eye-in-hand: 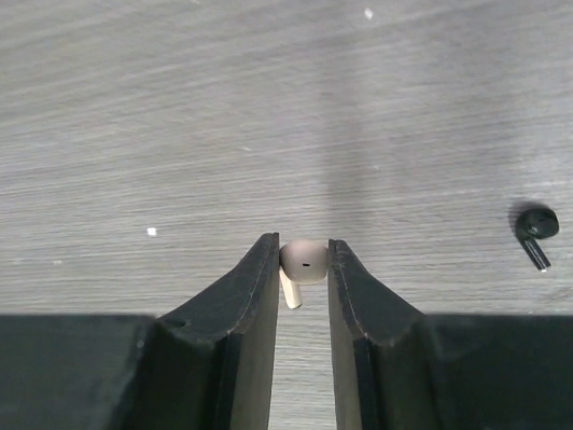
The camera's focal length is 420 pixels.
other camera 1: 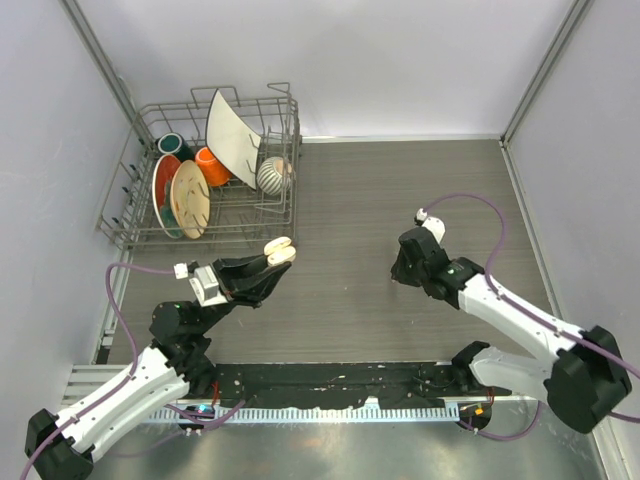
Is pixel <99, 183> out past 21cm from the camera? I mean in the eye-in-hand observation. Yes.
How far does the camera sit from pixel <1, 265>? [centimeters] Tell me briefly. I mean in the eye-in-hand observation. Roughly 30.8cm.
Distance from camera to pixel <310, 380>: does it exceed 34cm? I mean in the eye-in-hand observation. No.
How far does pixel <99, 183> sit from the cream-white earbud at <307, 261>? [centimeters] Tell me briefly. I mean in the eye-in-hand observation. About 17.4cm, straight-line.
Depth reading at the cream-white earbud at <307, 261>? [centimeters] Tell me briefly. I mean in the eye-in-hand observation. Maybe 14.8cm.
